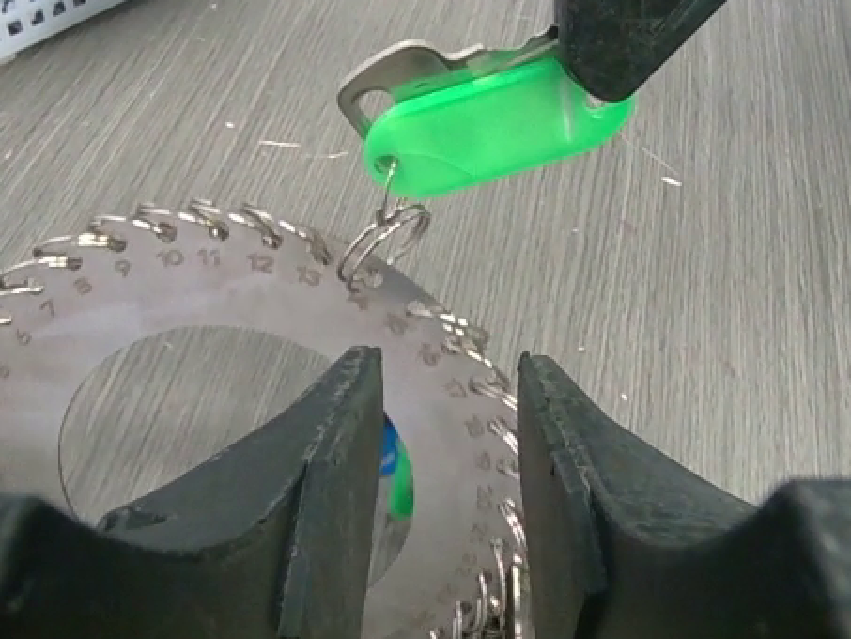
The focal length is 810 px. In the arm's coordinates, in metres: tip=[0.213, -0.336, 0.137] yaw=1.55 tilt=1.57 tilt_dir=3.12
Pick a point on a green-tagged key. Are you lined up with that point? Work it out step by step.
Green-tagged key: pixel (493, 115)
Spot straight below the gripper: (445, 450)
Error right in the image ≈ 0.006 m
Error up in the image ≈ 0.025 m
Image right, in the arm's axes = (cos(yaw), sin(yaw)) = (cos(1.55), sin(1.55)) = (0.021, 1.000)
Image up, in the arm's axes = (-sin(yaw), cos(yaw)) = (-1.000, 0.021)
Move = error right · image right + error up · image up = 0.006 · (0.021, 1.000) + 0.025 · (-1.000, 0.021) = (-0.025, 0.007) m
Target = tip + move = (0.213, -0.336) + (-0.025, 0.007) = (0.188, -0.329) m
Distance to move = √((-0.025)² + 0.007²) = 0.026 m
Lined up (within 0.02 m)? 0.026 ≥ 0.02, so no
